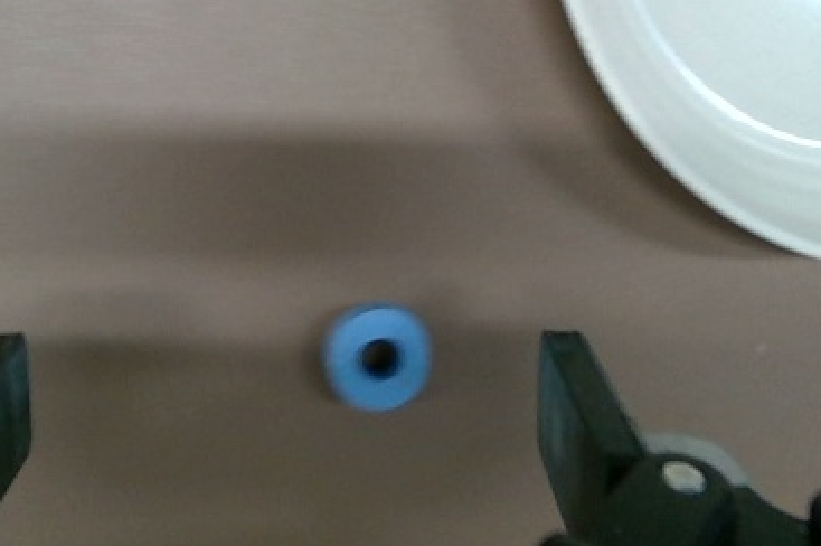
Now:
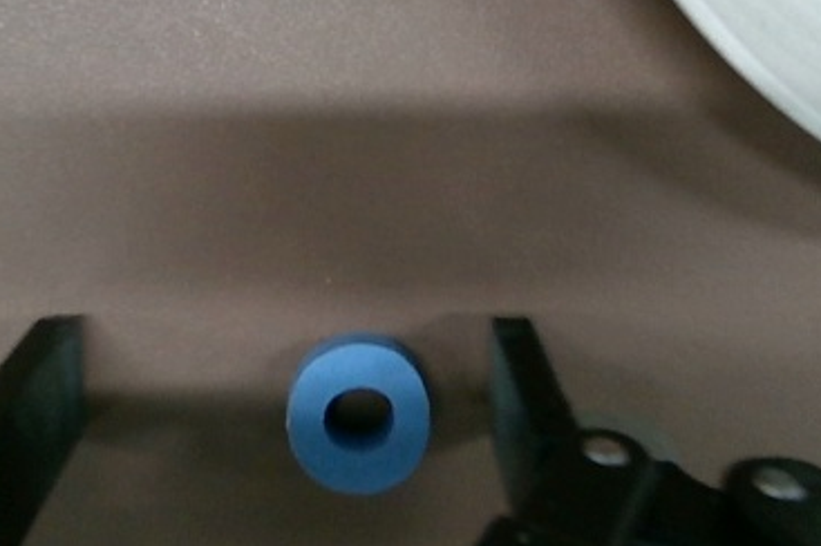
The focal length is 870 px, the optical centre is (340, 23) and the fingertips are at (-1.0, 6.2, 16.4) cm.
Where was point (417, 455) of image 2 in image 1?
[418, 382]
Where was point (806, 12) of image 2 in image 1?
[686, 99]
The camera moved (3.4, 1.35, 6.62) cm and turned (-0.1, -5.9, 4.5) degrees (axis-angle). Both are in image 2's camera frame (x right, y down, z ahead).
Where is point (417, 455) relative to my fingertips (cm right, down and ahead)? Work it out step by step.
Match in image 1: (418, 382)
Lens distortion: small
Without the rotation = (418, 382) rotated by (0.1, 5.9, -4.5) degrees = (538, 375)
Shift in x = 538 - 417 = 121 px
Pixels from centre = 538 - 340 = 198 px
Depth = (focal length * move right - pixels from centre * move ahead) / shift = (870 * 3.4 - 198 * 6.62) / 121 = (2958 - 1310.76) / 121 = 1647.24 / 121 = 13.6 cm
Right of the camera = (x - centre x) * depth / focal length = (417 - 340) * 13.6 / 870 = 1.2 cm
Down from the camera = (y - centre y) * depth / focal length = (455 - 23) * 13.6 / 870 = 6.8 cm
From the fingertips = (right, down, depth) - fingertips = (1.2, 6.8, 13.6) - (-1.0, 6.2, 16.4) = (2.2, 0.6, -2.8) cm
Between the fingers? maybe
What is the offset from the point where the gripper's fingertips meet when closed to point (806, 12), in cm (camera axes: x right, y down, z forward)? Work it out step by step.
Match in image 1: (686, 99)
Lens distortion: small
Without the rotation = (686, 99) rotated by (0.1, 5.9, -4.5) degrees = (800, 69)
Shift in y = 69 - 12 = 57 px
Pixels from centre = 69 - 23 = 46 px
Depth = (focal length * move down - pixels from centre * move ahead) / shift = (870 * 1.35 - 46 * 6.62) / 57 = (1174.5 - 304.52) / 57 = 869.98 / 57 = 15.3 cm
Right of the camera = (x - centre x) * depth / focal length = (806 - 340) * 15.3 / 870 = 8.2 cm
Down from the camera = (y - centre y) * depth / focal length = (12 - 23) * 15.3 / 870 = -0.2 cm
From the fingertips = (right, down, depth) - fingertips = (8.2, -0.2, 15.3) - (-1.0, 6.2, 16.4) = (9.2, -6.4, -1.1) cm
Between the fingers? no
